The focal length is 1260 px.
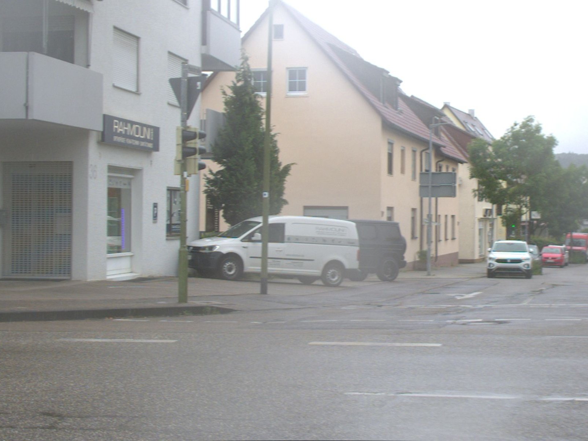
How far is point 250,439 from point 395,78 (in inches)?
1911

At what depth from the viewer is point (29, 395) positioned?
10.1 m

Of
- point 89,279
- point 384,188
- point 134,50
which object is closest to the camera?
point 89,279

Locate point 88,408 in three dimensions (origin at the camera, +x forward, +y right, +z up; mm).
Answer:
(9548, -1558, -1414)

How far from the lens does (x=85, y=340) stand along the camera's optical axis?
1429 centimetres

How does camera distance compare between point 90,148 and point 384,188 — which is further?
point 384,188

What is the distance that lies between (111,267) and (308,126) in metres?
26.1

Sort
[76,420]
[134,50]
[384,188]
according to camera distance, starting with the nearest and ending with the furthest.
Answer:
[76,420] < [134,50] < [384,188]

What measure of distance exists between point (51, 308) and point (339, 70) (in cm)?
3451

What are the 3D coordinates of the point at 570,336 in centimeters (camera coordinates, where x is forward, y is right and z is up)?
(1443, 317, -132)

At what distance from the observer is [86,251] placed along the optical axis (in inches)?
1053

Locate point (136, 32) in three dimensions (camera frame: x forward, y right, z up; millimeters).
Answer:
(29111, -3641, 4320)

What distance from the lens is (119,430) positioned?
8509 mm

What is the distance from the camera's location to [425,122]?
62.1m

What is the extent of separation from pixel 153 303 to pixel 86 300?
1188mm

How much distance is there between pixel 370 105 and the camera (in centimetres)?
5193

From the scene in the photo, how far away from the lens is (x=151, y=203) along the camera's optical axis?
30.4 meters

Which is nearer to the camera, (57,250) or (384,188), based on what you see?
(57,250)

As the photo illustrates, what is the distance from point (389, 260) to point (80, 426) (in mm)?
32146

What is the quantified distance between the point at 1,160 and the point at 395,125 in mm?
27754

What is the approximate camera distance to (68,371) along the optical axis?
11.5m

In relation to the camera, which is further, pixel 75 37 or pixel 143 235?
pixel 143 235

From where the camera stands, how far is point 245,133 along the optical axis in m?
35.9
